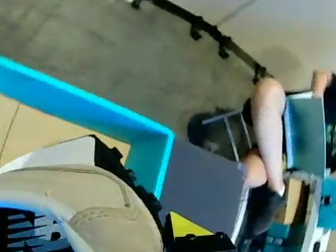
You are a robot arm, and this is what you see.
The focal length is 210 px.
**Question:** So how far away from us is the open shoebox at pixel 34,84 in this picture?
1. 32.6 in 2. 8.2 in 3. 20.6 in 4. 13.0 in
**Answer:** 2

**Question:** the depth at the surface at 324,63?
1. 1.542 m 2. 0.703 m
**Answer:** 1

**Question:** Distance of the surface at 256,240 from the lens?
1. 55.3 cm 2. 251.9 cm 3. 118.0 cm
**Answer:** 3

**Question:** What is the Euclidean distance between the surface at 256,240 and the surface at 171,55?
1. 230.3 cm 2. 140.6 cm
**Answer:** 2

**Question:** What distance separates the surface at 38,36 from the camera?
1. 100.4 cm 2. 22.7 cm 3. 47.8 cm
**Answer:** 1

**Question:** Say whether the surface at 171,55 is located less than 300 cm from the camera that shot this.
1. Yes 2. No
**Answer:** 1

